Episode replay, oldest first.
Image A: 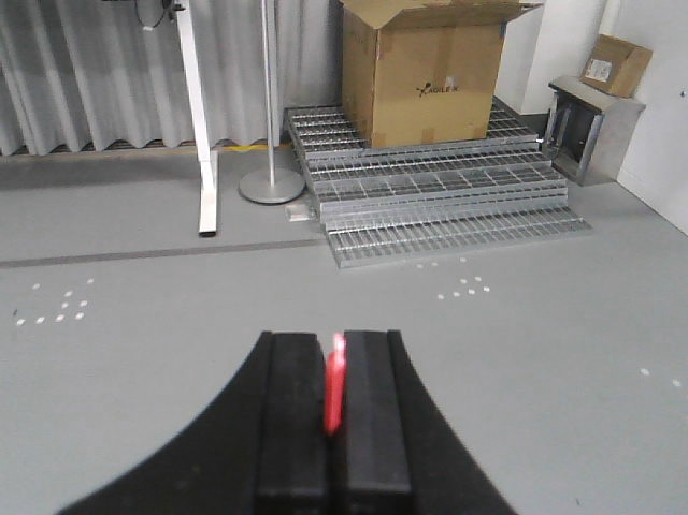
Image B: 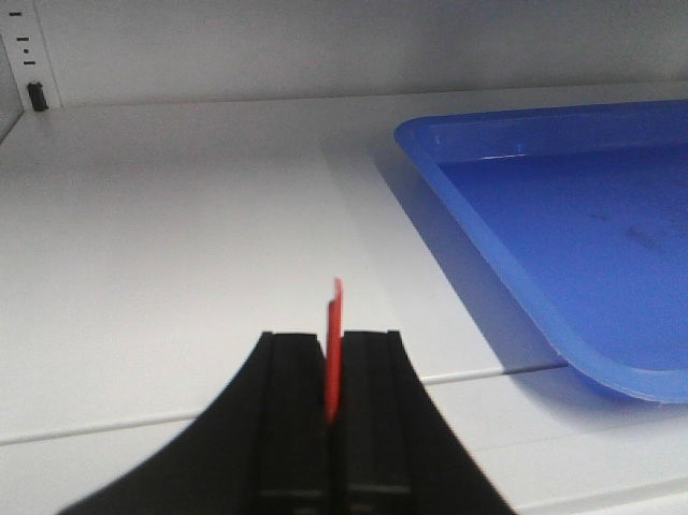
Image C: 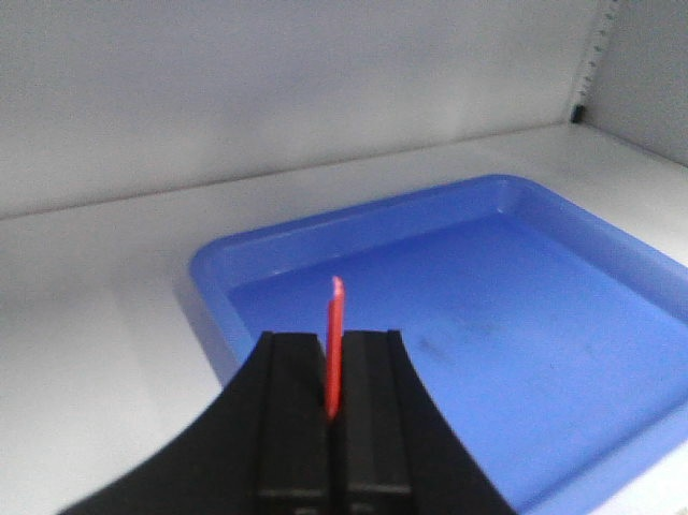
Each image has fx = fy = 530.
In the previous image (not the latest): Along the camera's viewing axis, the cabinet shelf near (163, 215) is 0.3 metres out.
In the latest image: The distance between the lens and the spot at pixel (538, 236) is 0.5 metres.
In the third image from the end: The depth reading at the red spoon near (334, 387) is 0.1 metres.
